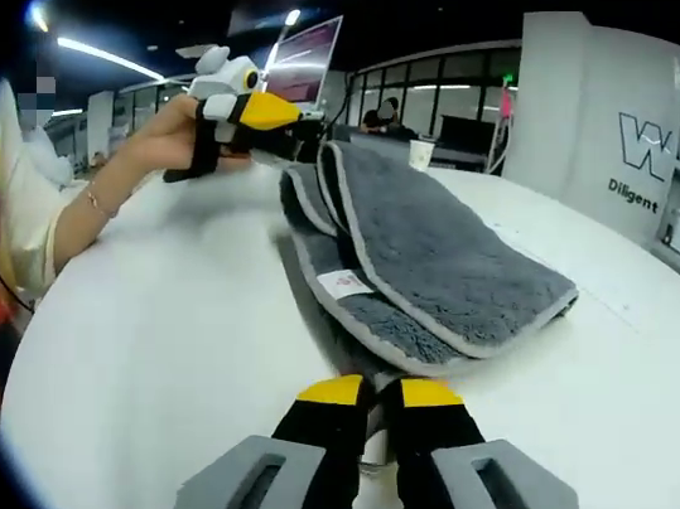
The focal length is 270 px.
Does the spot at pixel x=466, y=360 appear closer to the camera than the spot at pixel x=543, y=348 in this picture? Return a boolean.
True
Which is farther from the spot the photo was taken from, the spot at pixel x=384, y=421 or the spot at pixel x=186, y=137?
Of the two, the spot at pixel x=384, y=421 and the spot at pixel x=186, y=137, the farther is the spot at pixel x=186, y=137.
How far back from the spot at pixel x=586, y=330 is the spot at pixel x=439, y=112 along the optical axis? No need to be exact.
The depth gap between the spot at pixel x=586, y=330 and the farther spot at pixel x=439, y=112 is 352 centimeters.
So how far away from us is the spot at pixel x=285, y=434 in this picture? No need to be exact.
Looking through the camera, the spot at pixel x=285, y=434 is about 7 centimeters away.
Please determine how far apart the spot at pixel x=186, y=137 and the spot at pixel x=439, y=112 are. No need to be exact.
The 3D distance between the spot at pixel x=186, y=137 and the spot at pixel x=439, y=112 comes to 442 centimeters.
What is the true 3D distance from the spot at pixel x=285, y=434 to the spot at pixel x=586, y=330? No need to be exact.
The Euclidean distance from the spot at pixel x=285, y=434 to the spot at pixel x=586, y=330 measures 24 centimeters.
